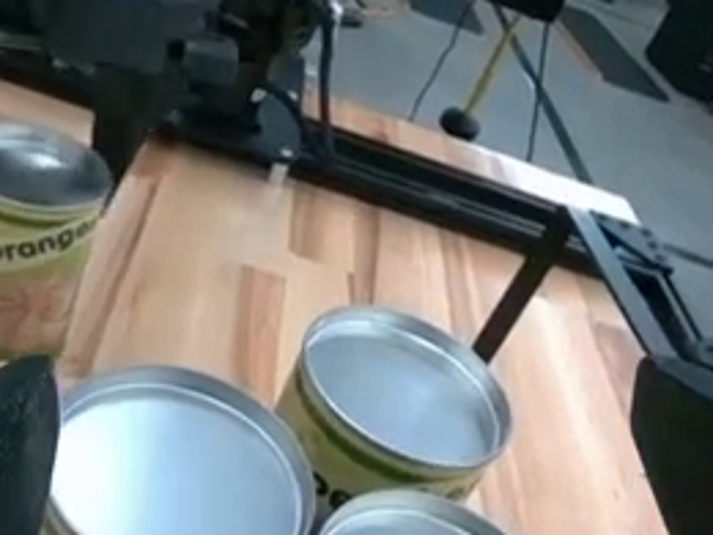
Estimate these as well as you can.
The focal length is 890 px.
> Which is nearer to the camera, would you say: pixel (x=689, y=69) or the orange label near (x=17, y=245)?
orange label near (x=17, y=245)
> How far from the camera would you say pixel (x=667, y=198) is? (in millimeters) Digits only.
3110
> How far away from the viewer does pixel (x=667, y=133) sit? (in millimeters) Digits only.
3753
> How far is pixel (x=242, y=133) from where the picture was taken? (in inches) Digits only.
24.9
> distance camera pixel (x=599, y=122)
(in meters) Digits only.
3.520
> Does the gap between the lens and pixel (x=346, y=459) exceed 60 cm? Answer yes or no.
no
